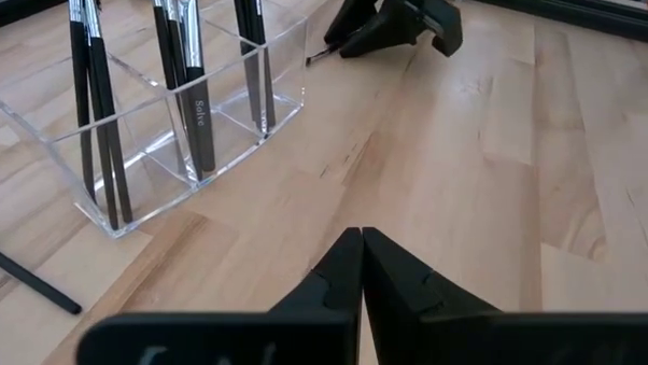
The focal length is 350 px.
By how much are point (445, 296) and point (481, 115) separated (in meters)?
0.30

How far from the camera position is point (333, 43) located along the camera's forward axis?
38.9cm

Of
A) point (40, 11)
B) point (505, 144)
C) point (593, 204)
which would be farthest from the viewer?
point (40, 11)

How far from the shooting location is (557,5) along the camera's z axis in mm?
495

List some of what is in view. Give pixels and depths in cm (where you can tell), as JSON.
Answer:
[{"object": "dark makeup brush", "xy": [200, 124], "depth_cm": 23.1}, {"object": "clear holder", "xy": [146, 150]}]

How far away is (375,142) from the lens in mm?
288

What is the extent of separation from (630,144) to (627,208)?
0.09 m

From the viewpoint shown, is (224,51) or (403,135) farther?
(224,51)

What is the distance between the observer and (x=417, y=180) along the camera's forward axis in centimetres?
26.4

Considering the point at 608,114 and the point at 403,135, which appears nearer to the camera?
the point at 403,135

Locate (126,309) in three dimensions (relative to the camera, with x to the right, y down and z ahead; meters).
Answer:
(-0.104, 0.067, 0.184)

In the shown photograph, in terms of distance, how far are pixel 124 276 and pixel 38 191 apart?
0.09m

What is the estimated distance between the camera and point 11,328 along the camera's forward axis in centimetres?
17.4

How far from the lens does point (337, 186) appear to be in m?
0.25

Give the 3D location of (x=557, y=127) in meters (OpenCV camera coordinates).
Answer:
(0.223, -0.053, 0.327)

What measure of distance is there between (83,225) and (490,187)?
281 millimetres

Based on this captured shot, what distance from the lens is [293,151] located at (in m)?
0.27

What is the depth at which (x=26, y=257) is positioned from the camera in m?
0.20
